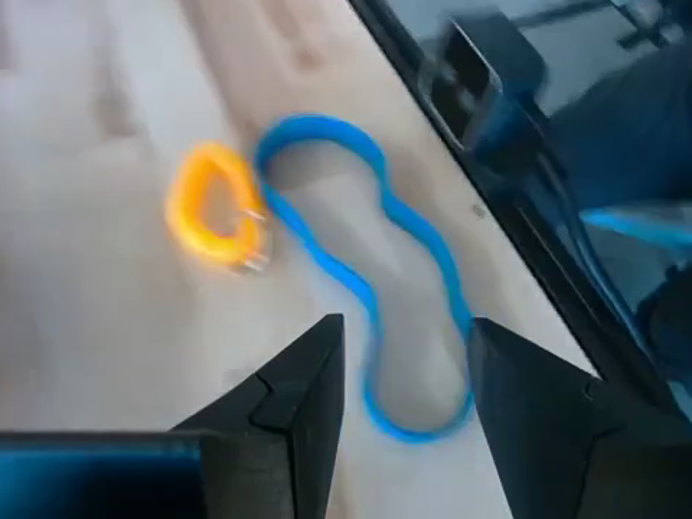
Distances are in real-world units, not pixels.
> Measure pixel column 48, row 41 to pixel column 389, row 372, straight line.
Approximately 9.7 in.
> Measure pixel column 159, row 224 to pixel column 479, row 172, straight line.
Approximately 5.8 in.
> Measure pixel column 118, row 326 to pixel column 316, row 94, straight line.
Approximately 5.8 in.
> At what distance from the camera does pixel column 316, row 94 appear?
Approximately 9.6 in.
